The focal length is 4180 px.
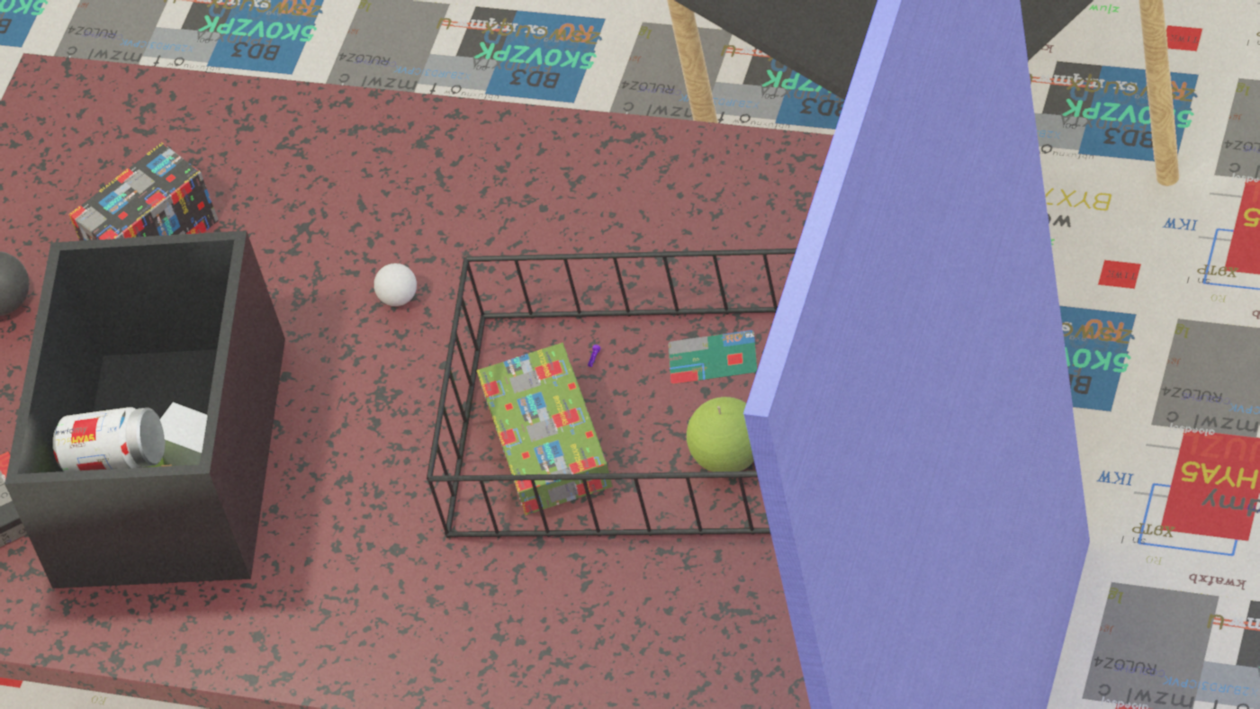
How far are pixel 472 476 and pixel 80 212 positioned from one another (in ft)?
1.926

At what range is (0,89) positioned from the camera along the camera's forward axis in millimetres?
5497

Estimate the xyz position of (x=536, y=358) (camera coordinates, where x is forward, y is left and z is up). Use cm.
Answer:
(411.7, 9.2, -0.4)

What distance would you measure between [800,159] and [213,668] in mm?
812

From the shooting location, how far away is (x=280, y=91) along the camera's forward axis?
175.58 inches

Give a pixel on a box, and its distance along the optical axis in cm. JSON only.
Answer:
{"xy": [148, 201], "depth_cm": 428.0}

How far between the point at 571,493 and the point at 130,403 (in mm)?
487

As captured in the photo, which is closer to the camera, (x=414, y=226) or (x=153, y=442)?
(x=153, y=442)

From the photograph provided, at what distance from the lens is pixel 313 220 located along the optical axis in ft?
14.218

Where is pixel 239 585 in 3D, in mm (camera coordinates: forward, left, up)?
(4048, 378, -223)

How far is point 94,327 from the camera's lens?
13.859 ft

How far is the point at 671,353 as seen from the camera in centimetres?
414.2

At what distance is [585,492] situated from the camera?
3962 mm

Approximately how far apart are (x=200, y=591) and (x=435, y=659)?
0.258m

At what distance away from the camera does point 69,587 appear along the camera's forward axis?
407.8 cm

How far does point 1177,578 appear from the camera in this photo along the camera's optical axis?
4.701 meters

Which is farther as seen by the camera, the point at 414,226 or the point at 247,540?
the point at 414,226
